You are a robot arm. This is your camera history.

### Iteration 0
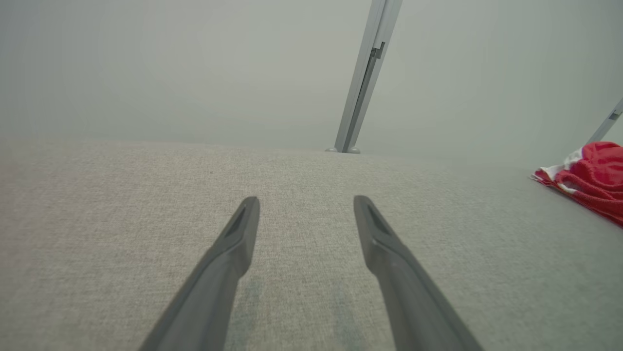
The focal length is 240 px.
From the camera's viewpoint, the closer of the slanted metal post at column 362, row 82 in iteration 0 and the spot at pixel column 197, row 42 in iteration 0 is the spot at pixel column 197, row 42 in iteration 0.

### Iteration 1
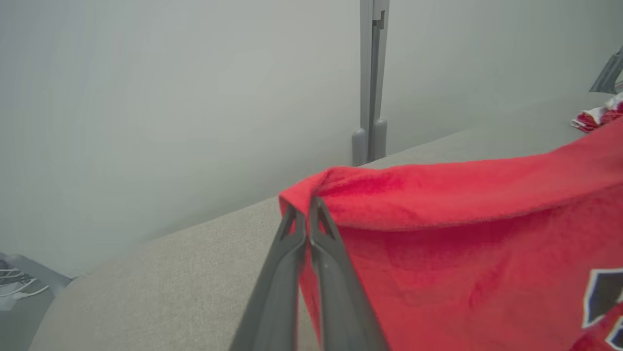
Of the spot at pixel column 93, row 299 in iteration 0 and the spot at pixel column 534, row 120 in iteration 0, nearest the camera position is the spot at pixel column 93, row 299 in iteration 0.
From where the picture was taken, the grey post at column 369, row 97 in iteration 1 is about 61.2 cm away.
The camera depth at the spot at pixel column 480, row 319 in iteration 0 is 13.9 cm.
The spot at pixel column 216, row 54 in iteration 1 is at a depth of 43.1 cm.
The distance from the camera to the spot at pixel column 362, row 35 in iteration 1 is 50.0 cm.
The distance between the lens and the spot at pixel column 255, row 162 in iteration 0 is 26.5 cm.
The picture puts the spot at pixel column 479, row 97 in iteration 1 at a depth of 73.6 cm.
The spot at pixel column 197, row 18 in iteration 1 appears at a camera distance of 38.7 cm.
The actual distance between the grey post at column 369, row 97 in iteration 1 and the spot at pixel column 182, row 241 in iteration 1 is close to 51.6 cm.
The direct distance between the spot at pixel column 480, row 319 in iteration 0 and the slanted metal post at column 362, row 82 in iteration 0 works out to 54.2 cm.
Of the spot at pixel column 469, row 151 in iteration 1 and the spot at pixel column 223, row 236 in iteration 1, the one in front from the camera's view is the spot at pixel column 223, row 236 in iteration 1.
